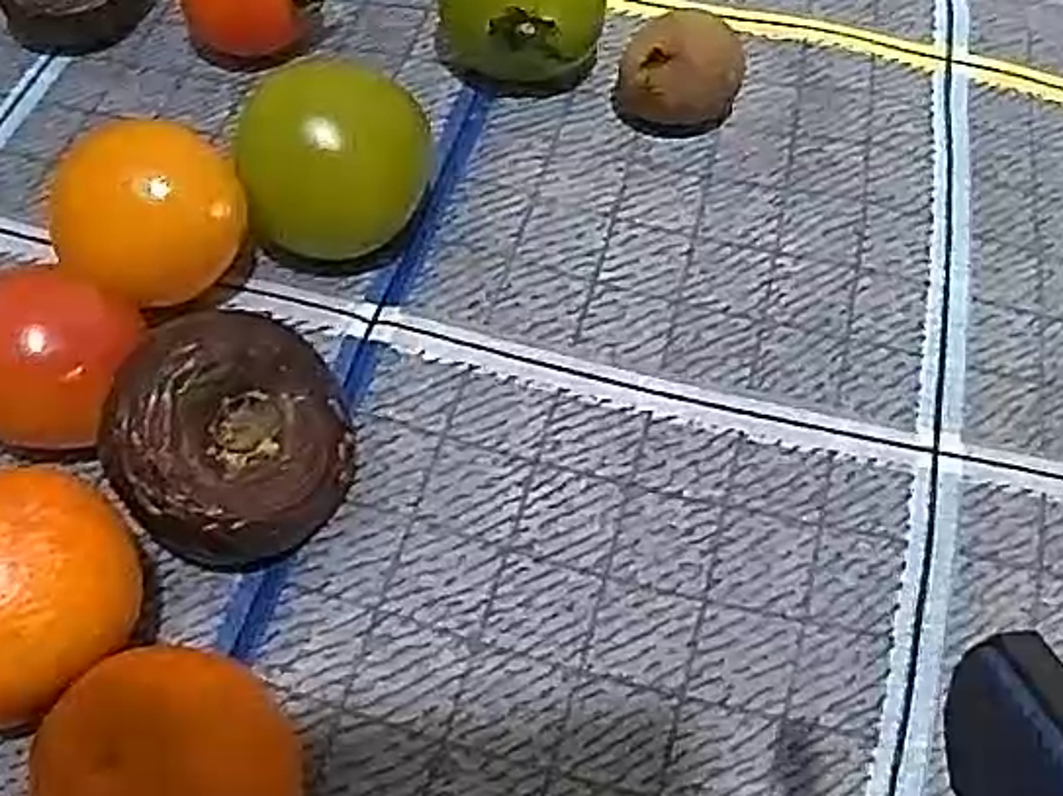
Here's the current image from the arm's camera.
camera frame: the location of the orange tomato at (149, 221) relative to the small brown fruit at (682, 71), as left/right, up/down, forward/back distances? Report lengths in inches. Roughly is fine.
left by 4 in, down by 1 in, back by 1 in

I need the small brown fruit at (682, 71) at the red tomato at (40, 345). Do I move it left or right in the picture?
left

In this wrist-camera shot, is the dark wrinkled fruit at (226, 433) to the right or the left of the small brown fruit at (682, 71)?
left

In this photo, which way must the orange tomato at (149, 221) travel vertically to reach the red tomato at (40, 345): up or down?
down

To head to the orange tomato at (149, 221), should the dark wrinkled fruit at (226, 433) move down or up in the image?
up

